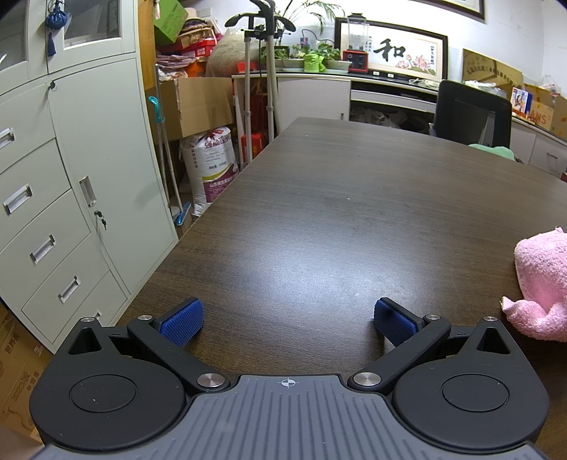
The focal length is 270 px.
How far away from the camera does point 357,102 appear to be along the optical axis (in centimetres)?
144.8

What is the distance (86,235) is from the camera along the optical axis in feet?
2.386

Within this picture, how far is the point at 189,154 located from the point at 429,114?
152.5 centimetres

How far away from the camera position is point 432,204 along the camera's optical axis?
0.269 m

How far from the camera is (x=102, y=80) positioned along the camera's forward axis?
2.007ft

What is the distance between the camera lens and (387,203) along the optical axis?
0.870 ft

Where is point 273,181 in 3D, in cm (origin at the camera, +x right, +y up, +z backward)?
(-2.1, 6.9, -30.4)

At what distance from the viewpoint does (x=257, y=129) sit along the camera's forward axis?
5.384 ft

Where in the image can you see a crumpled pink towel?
(542, 287)

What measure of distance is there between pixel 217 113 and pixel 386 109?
3.531ft

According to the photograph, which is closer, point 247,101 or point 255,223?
point 255,223

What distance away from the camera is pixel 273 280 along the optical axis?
184 millimetres

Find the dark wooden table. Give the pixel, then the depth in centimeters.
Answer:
(337,212), 25.1 centimeters

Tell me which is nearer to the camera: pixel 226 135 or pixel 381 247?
pixel 381 247

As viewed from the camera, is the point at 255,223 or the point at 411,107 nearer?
the point at 255,223

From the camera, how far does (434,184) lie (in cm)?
31.1

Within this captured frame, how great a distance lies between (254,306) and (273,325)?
0.062ft

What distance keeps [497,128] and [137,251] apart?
1.874 meters

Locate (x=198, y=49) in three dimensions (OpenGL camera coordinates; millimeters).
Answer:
(-701, 1438, -1524)
